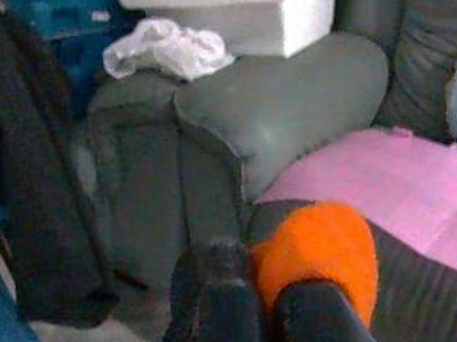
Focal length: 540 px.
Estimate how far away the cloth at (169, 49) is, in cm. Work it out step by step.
Actual size ≈ 22.1 cm
Edge pixels: (109, 47), (226, 51)
Size in pixels = √((226 − 109)² + (51 − 47)²) = 117 px
Distance = focal length × actual size / size in pixels = 540 × 22.1 / 117 = 102.0 cm
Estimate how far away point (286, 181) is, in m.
0.922
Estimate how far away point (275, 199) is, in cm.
90.3
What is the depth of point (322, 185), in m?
0.889
